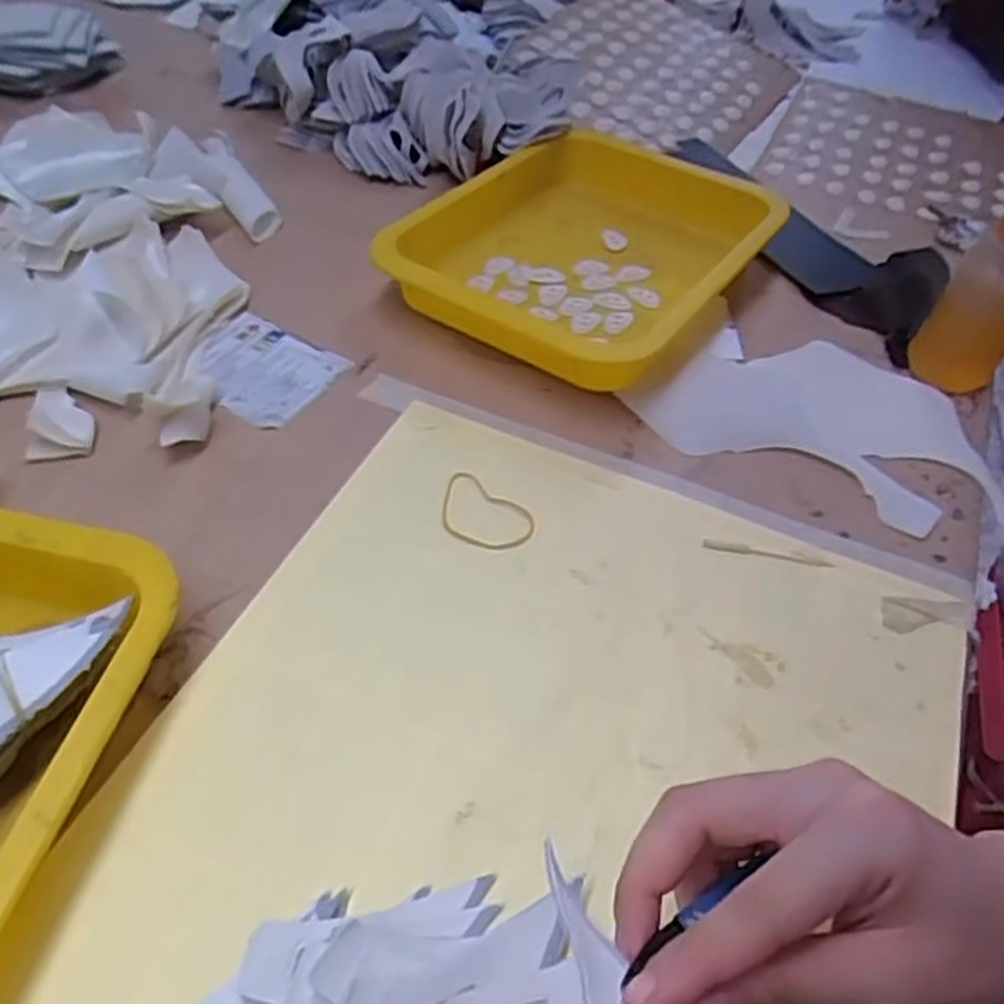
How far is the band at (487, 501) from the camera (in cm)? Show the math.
Endpoints: (446, 484), (530, 539)
True span: about 5.2 cm
Apparent span = sqrt((530 - 446)^2 + (539 - 484)^2) = 100 px
Focal length: about 850 px
Depth = focal length * true span / apparent span = 850 * 5.2 / 100 = 44.2 cm
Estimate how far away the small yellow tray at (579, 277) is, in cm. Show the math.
Endpoints: (370, 250), (788, 209)
True span: about 28.6 cm
Apparent span = sqrt((788 - 370)^2 + (250 - 209)^2) = 420 px
Depth = focal length * true span / apparent span = 850 * 28.6 / 420 = 57.9 cm
